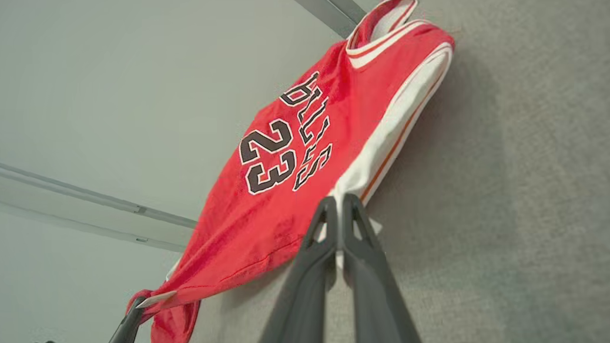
**Question:** Depth to the spot at (548,256), please.
**Answer:** 10.9 cm

**Question:** What's the camera depth reading for the spot at (61,11)?
**Answer:** 57.2 cm

**Question:** Out of the spot at (67,100) and the spot at (425,179), which is closer in?
**Answer:** The spot at (425,179)

**Question:** How far is the spot at (61,11) away from the spot at (548,256)?
**Answer:** 80.7 cm

**Question:** The spot at (540,71): less than 8.9 cm from camera? Write 1 for yes and 0 for no.
**Answer:** 0

